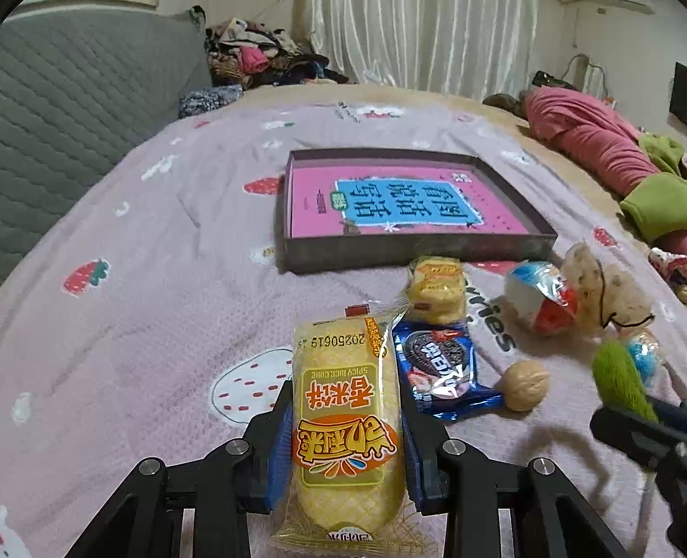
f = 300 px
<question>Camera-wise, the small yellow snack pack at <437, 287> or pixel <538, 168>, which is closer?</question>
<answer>the small yellow snack pack at <437, 287></answer>
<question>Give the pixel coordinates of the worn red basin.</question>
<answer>No worn red basin in view, so I can't say.</answer>
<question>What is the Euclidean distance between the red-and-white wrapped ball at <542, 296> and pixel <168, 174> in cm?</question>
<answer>about 53.0 cm</answer>
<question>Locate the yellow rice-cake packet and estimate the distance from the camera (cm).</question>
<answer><344, 416>, 9.1 cm</answer>
